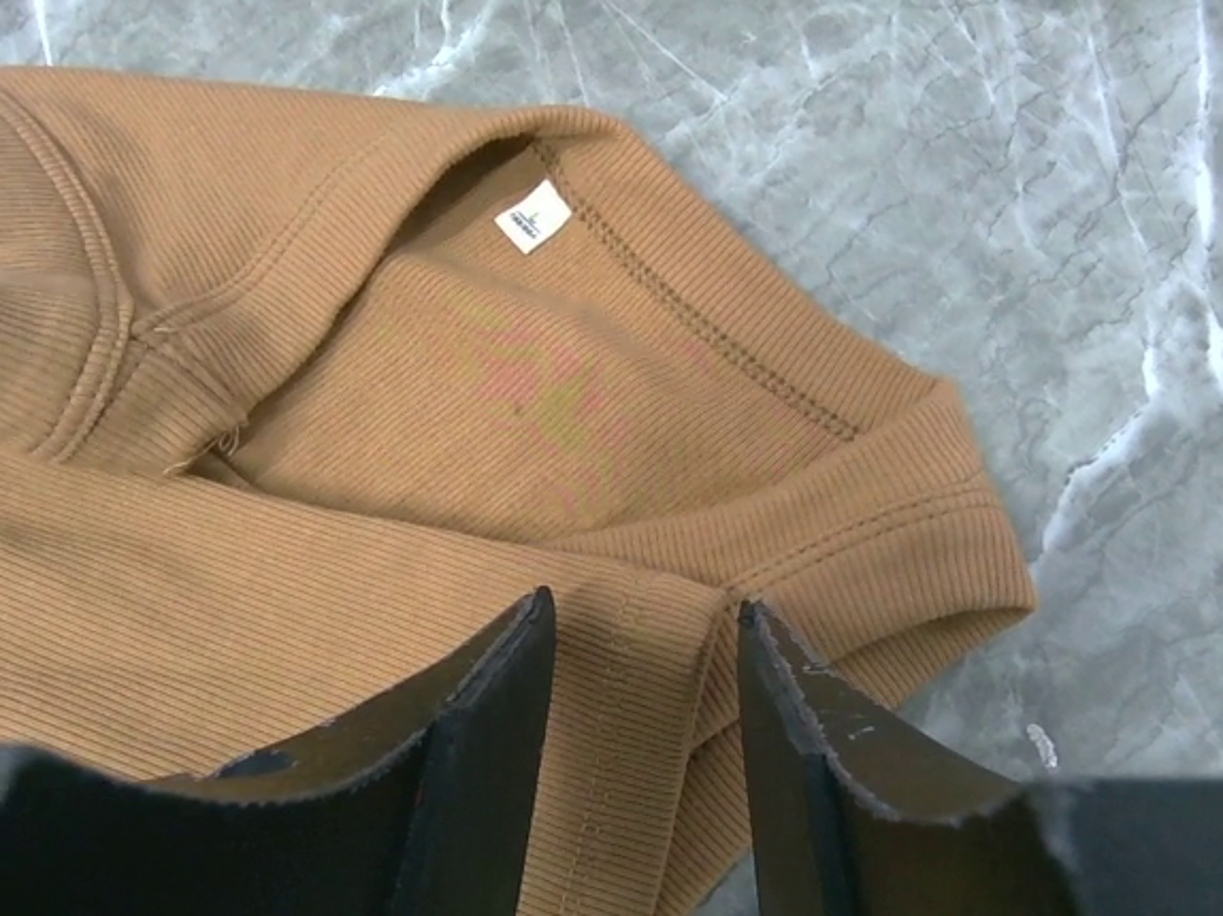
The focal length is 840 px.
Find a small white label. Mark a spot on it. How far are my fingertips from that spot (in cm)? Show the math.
Where the fingertips would meet: pixel (645, 616), depth ≈ 14.9 cm
Small white label: pixel (533, 222), depth ≈ 18.7 cm
Ahead = object depth - fingertip depth = 18.7 - 14.9 = 3.8 cm
Right of the fingertips ≈ -2.7 cm
Down from the fingertips ≈ -8.4 cm
Straight-line distance = sqrt(ahead^2 + right^2 + down^2) = sqrt(3.8^2 + (-2.7)^2 + (-8.4)^2) = 9.6 cm
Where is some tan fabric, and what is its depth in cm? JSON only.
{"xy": [314, 420], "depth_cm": 18.1}
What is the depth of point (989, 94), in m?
0.195
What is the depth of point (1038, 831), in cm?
3.4
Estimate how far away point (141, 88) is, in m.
0.189
